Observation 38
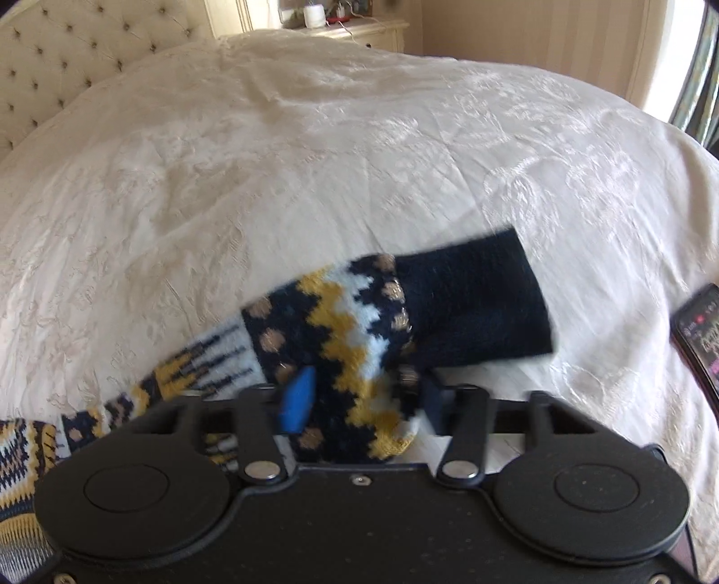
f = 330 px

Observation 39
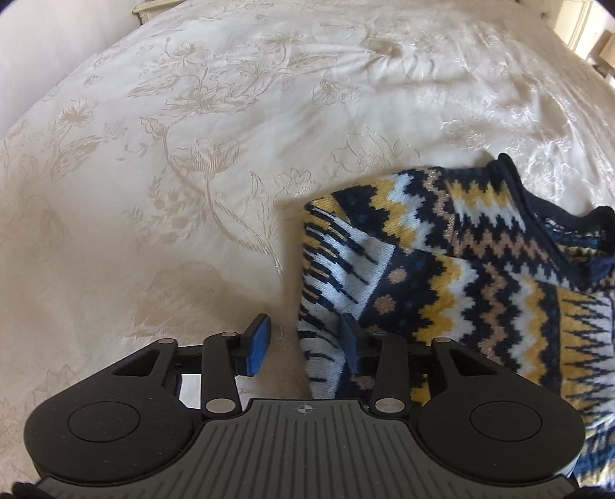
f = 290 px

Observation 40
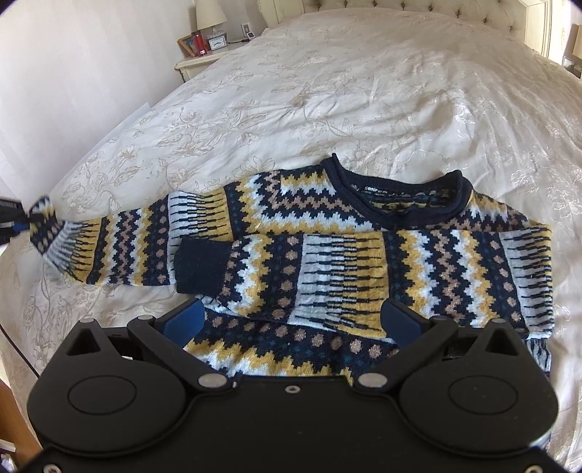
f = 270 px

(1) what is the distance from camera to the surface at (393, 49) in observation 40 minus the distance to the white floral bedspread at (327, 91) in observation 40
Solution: 171mm.
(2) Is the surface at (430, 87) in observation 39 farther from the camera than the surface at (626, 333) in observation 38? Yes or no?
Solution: Yes.
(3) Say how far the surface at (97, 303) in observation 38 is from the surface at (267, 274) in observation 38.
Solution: 264mm.
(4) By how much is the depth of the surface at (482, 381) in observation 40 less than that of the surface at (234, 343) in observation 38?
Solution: 116mm.
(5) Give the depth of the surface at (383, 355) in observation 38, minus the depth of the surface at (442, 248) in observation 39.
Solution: -25mm.
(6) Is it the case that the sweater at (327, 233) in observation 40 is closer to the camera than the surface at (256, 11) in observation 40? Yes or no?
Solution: Yes.
